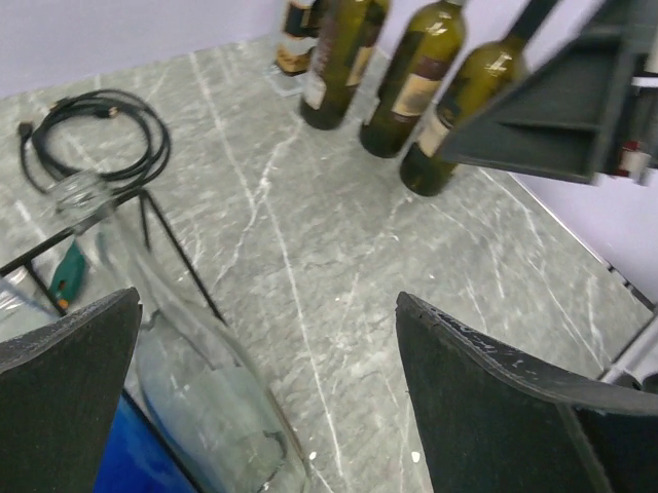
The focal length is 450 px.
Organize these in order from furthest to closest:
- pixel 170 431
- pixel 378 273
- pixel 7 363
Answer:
1. pixel 378 273
2. pixel 170 431
3. pixel 7 363

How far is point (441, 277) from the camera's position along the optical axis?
22.92 inches

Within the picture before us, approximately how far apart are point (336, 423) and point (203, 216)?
28.0 centimetres

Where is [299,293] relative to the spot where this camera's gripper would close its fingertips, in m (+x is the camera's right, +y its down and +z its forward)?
(-0.014, 0.035, 0.363)

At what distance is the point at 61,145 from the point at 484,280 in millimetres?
567

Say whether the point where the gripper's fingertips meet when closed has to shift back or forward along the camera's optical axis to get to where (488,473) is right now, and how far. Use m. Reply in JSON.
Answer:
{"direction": "back", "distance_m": 0.062}

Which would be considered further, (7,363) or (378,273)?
(378,273)

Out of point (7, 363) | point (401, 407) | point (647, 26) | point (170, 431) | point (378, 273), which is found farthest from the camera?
point (378, 273)

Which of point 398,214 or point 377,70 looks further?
point 377,70

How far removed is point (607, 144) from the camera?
7.87 inches

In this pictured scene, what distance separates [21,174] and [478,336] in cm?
55.5

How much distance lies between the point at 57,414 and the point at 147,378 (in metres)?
0.198

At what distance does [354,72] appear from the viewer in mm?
582

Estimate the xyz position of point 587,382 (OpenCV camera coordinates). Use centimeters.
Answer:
(4.5, 2.4, 8.2)

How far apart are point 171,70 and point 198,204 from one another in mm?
251

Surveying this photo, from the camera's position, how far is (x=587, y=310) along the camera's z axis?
2.052 feet

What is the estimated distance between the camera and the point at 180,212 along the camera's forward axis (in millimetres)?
520

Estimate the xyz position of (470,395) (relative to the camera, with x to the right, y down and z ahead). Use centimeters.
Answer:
(2.9, 3.1, 9.4)

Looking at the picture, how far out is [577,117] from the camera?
0.213 metres

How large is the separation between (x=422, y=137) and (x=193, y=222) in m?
0.313

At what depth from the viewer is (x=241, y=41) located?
724 millimetres

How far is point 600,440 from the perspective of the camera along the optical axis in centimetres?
5.7

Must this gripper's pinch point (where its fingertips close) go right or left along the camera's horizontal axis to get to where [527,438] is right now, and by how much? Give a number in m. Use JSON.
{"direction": "right", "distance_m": 0.052}

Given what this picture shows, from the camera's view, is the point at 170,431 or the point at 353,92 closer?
the point at 170,431

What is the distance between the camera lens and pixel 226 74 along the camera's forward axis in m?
0.672

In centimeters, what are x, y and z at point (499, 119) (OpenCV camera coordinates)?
(8.5, -6.4, 23.3)

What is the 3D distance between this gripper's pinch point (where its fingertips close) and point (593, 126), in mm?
165
